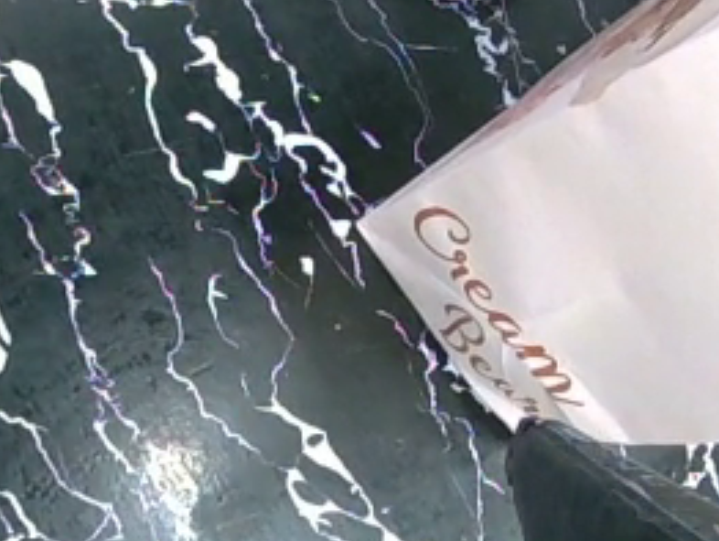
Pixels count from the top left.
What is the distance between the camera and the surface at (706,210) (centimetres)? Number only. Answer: 28.0
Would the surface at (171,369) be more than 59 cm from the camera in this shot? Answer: no
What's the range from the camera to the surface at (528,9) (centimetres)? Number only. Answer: 47.5
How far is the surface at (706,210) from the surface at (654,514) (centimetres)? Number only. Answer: 18.3
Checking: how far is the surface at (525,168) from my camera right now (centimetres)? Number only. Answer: 32.4
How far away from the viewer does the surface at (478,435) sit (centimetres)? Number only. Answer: 42.4
